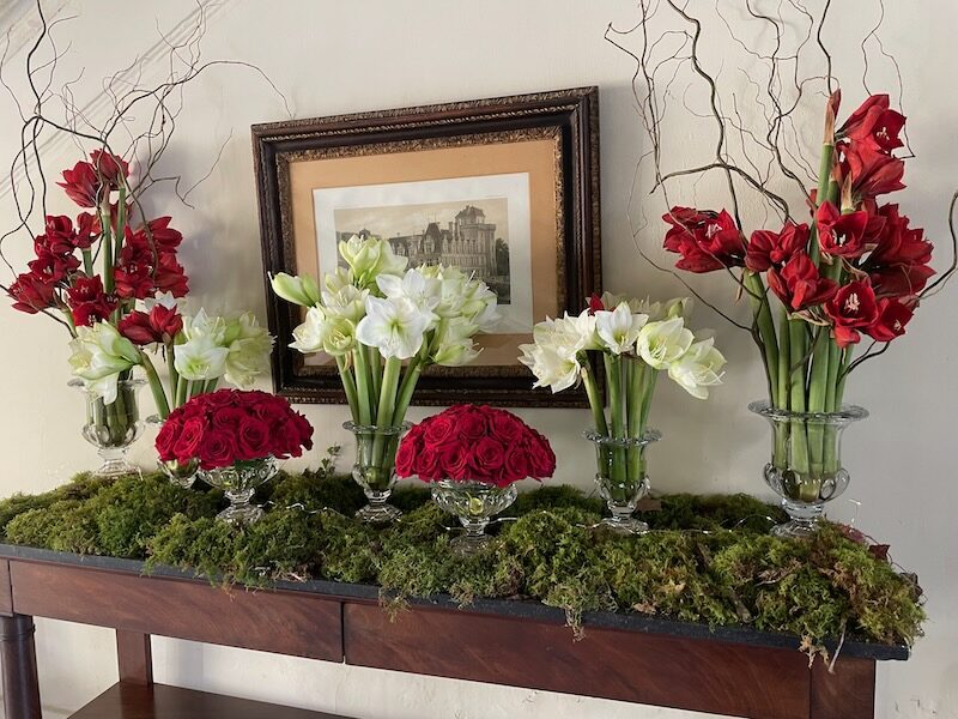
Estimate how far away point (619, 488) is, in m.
0.967
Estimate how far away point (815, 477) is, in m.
0.899
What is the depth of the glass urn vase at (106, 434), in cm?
127.6
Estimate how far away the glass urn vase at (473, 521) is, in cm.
95.3
